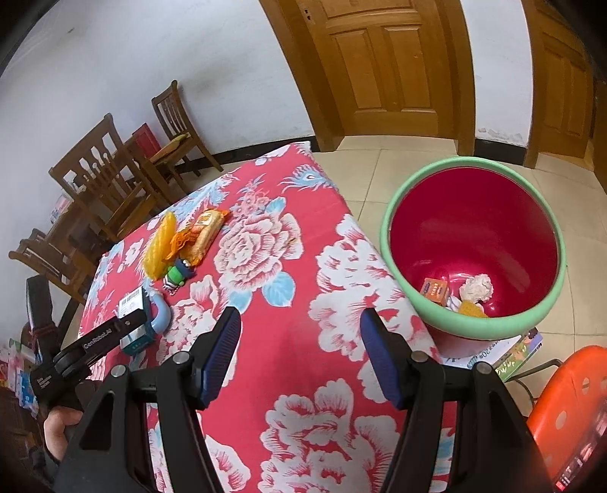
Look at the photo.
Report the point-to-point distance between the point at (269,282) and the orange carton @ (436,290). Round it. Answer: ~32 centimetres
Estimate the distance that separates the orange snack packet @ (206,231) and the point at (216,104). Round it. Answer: ~162 centimetres
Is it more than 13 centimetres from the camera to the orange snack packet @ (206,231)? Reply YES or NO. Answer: YES
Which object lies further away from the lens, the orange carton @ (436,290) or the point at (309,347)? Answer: The orange carton @ (436,290)
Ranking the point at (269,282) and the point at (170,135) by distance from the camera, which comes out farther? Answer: The point at (170,135)
